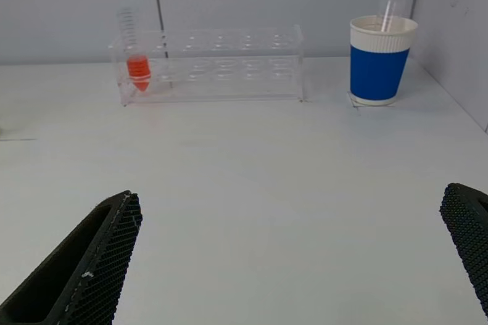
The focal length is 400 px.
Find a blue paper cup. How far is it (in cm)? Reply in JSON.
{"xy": [379, 47], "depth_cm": 45.1}
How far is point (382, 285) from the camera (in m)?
0.28
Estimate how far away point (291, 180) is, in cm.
38.1
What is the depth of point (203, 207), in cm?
35.1
